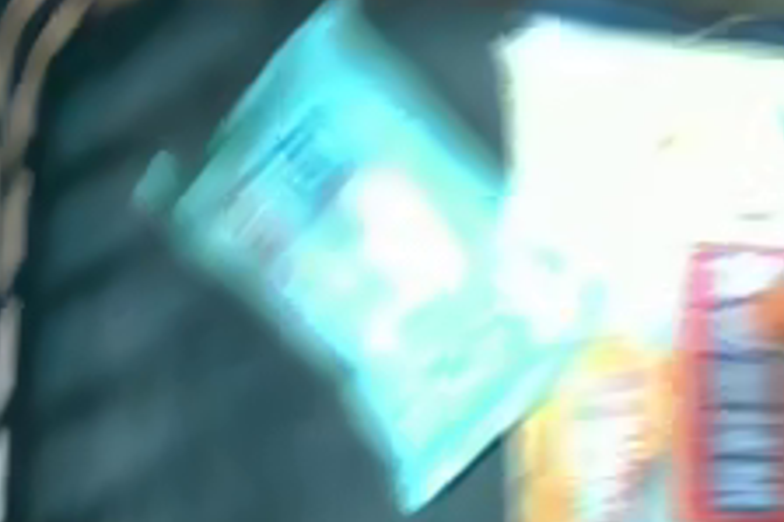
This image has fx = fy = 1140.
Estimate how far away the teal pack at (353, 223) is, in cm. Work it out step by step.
Real size ~ 11.9 cm
Endpoints: (244, 95), (520, 417)
Size in pixels = sqrt((520 - 244)**2 + (417 - 95)**2) = 424 px
Distance = focal length * real size / size in pixels = 1140 * 11.9 / 424 = 32.0 cm
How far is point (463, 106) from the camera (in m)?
0.341
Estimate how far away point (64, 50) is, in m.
0.321
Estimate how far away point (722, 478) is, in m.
0.324
